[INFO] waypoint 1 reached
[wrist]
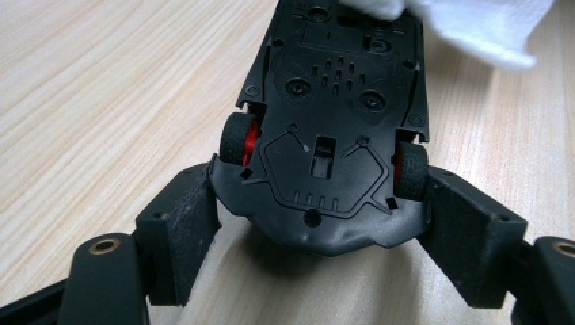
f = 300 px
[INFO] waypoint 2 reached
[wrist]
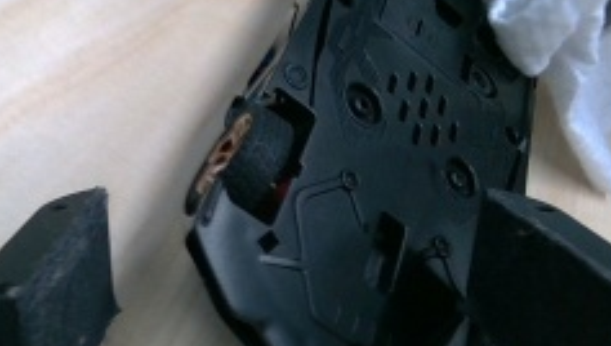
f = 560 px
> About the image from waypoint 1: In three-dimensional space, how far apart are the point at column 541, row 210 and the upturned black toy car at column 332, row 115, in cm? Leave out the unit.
9.5
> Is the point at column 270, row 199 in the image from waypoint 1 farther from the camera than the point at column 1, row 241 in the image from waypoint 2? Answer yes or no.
no
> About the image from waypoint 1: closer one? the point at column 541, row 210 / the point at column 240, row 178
point at column 240, row 178
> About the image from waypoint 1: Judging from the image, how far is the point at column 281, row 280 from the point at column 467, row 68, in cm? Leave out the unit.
14.7
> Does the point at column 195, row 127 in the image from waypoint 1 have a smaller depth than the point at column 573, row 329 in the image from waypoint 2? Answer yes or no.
no
